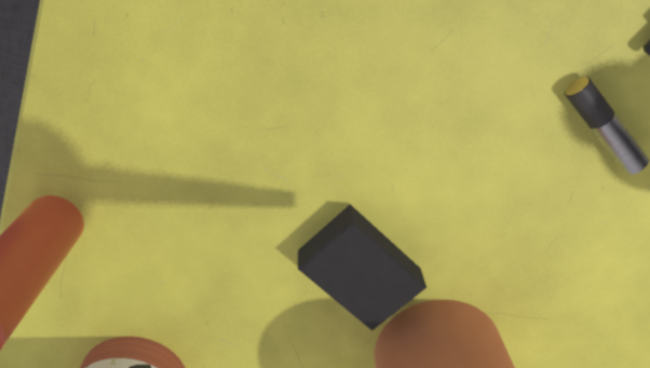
Input: Give me the range from the camera to the block near x=361, y=268. Roughly is fine. Use a full sentence.
Output: Relative to the camera, the block near x=361, y=268 sits at a depth of 24 cm.
Input: The surface at x=221, y=364 vs the battery near x=606, y=125: is the first one farther from the camera?
Output: yes
Input: How far is the surface at x=136, y=97 from me, looking through this camera? Roughly is fine. Use a full sentence.
Output: The camera sees the surface at x=136, y=97 at a depth of 23 cm.
Input: How far is the surface at x=98, y=78 from where the picture was taken? Roughly is fine. Use a full sentence.
Output: As far as I can tell, the surface at x=98, y=78 is 23 cm from the camera.
Input: how far away is the surface at x=185, y=240 from the camera in this shot
Roughly is fine. Use a full sentence.
Output: Along the camera's viewing axis, the surface at x=185, y=240 is 26 cm out.
Input: Give me the range from the camera to the surface at x=436, y=85. Roughly is fine. Use a full sentence.
Output: The surface at x=436, y=85 lies at roughly 23 cm from the camera.
